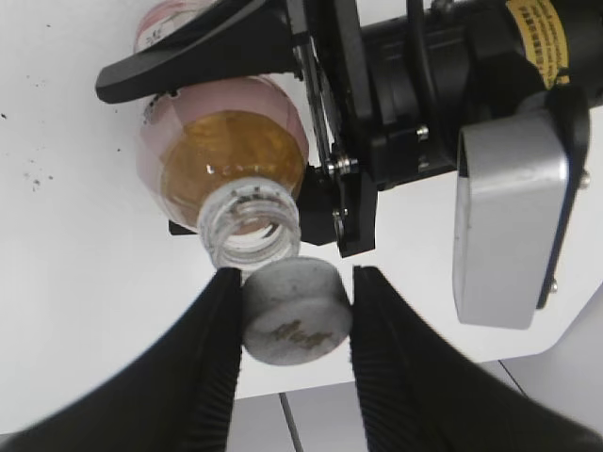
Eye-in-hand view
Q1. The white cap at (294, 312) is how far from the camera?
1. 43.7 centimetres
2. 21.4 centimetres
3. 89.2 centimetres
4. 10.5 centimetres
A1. 4.

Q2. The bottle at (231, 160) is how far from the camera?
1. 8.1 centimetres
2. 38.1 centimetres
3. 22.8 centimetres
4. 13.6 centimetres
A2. 4.

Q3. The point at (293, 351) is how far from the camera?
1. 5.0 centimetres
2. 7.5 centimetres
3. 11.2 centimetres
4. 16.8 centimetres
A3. 3.

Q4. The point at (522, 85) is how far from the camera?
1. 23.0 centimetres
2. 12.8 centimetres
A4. 2.

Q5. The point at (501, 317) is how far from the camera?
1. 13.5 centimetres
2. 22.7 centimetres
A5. 1.

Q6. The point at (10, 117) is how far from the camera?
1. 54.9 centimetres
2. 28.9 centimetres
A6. 2.

